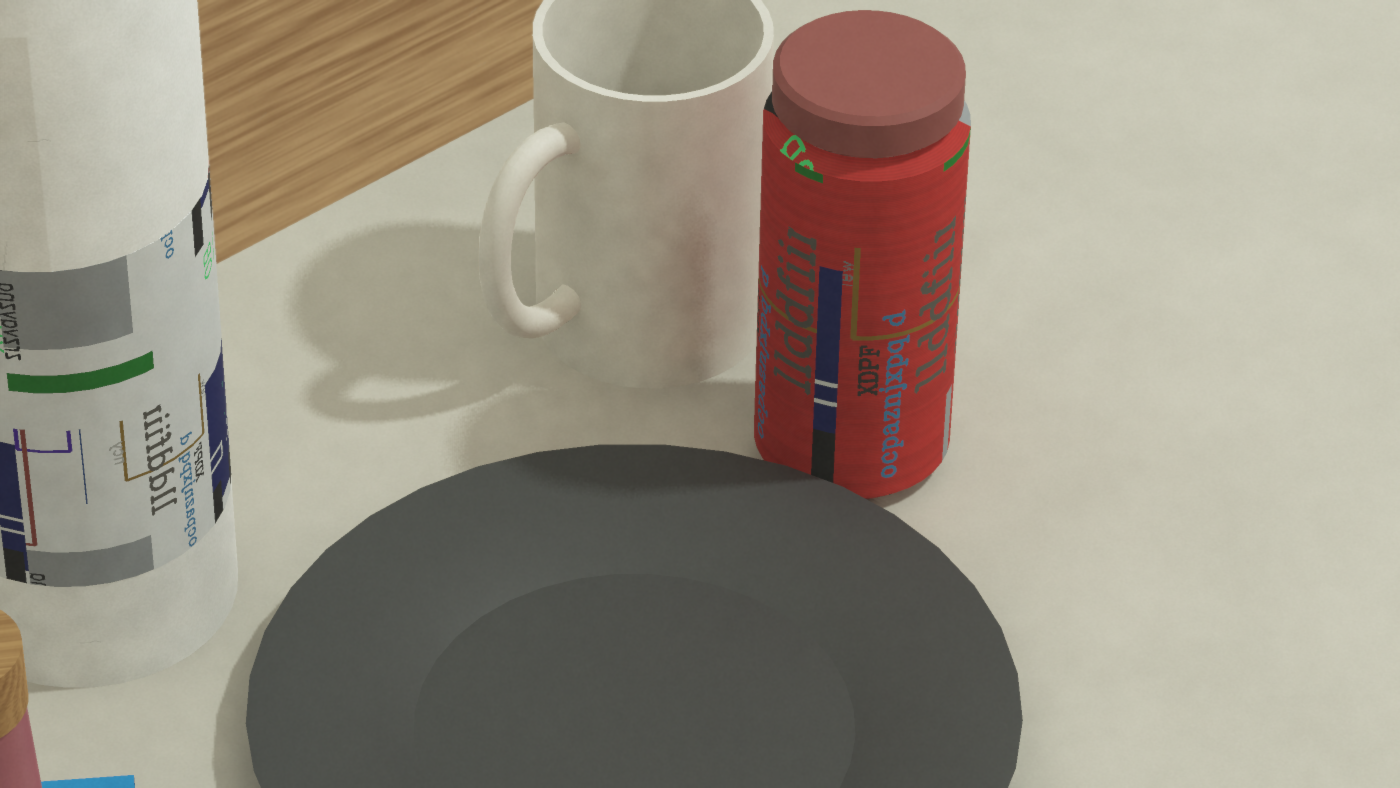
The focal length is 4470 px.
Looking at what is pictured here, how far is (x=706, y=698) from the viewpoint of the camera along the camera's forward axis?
1293 millimetres

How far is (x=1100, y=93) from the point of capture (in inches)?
60.09

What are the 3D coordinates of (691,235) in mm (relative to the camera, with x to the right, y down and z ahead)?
(-3, -49, 1367)

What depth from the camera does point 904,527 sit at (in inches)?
52.57

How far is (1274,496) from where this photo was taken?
4.494 feet

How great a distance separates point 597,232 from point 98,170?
22.7 centimetres

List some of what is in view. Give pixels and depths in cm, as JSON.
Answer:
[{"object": "jar", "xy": [861, 250], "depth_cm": 129.5}]

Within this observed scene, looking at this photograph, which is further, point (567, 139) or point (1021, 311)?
point (1021, 311)

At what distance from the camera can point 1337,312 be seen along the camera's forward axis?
4.718 feet

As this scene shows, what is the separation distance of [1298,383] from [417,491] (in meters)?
0.284

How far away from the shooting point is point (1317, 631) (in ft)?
4.344

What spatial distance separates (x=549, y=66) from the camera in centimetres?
134.5

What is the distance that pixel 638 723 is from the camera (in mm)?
1285

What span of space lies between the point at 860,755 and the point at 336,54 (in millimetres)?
1399

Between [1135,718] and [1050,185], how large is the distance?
0.252 meters

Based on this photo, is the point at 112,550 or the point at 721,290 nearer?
the point at 112,550

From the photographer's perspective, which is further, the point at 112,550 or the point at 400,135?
the point at 400,135

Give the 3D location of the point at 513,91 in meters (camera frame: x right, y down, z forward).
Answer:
(-0.108, -0.175, 2.591)
